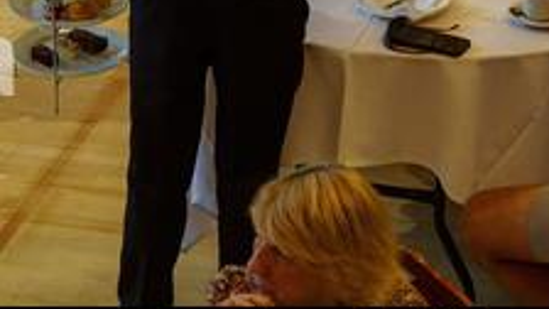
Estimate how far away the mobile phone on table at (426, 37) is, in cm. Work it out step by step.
Edges: (386, 25), (467, 52)
Actual size ≈ 16.7 cm
Size in the image = √((467 - 386)² + (52 - 25)²) = 85 px
Focal length ≈ 3660 px
Depth = focal length × actual size / size in the image = 3660 × 16.7 / 85 = 719.1 cm
